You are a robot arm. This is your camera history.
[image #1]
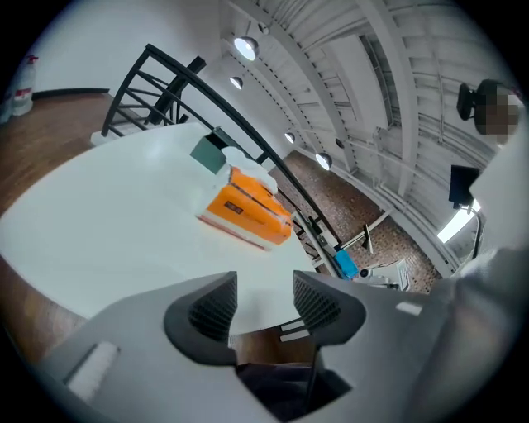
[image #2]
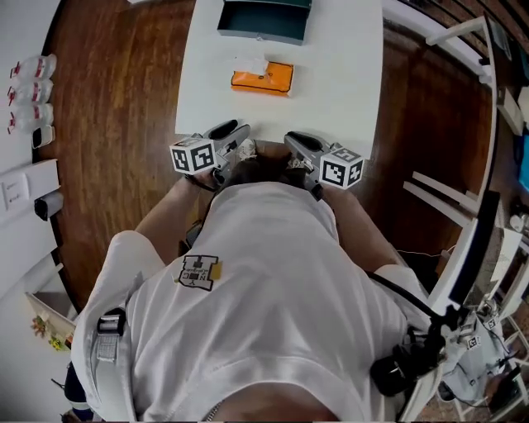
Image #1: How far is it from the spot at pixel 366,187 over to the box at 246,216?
Best guess: 4.05 m.

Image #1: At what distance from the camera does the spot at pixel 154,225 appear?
I'd estimate 0.10 m.

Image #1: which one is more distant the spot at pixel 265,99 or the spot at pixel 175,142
Looks like the spot at pixel 265,99.

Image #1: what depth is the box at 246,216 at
About 0.17 m from the camera.

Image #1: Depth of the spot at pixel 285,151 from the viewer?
5.59 m from the camera.

